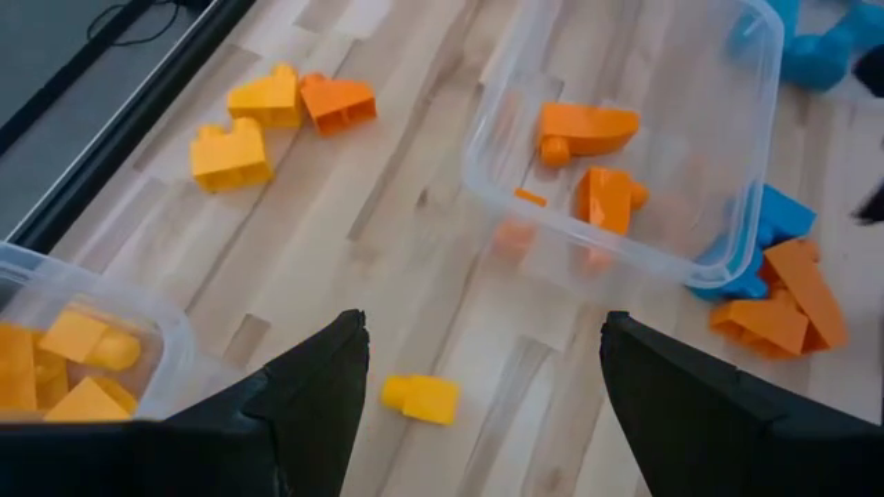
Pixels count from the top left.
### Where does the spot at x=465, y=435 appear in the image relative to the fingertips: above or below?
Below

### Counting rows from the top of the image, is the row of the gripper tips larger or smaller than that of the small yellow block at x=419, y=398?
Smaller

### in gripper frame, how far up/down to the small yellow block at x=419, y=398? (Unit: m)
Down: 0.164 meters

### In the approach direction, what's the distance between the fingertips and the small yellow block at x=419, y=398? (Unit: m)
Roughly 0.184 meters

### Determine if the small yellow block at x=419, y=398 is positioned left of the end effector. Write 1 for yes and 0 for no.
1

